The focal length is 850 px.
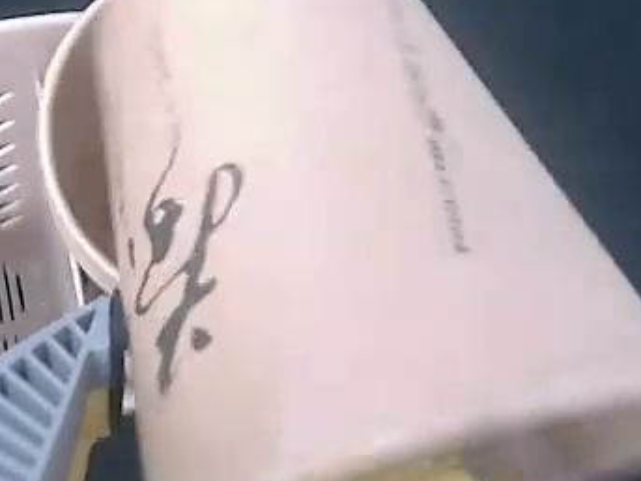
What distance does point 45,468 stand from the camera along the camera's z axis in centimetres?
9.1

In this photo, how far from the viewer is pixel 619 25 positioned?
0.416 m

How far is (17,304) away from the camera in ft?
1.025

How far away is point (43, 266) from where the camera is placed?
315mm

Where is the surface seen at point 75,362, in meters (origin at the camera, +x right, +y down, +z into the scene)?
(-0.031, 0.016, 0.107)

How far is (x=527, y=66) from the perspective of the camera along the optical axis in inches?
15.67

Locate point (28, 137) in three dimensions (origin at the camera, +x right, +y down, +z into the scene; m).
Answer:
(-0.082, -0.029, 0.231)

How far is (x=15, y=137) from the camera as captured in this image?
22.8cm

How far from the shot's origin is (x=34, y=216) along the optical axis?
0.946 feet

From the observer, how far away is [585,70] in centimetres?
40.6

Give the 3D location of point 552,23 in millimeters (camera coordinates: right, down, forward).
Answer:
(107, -101, 407)

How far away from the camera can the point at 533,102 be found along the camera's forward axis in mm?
395
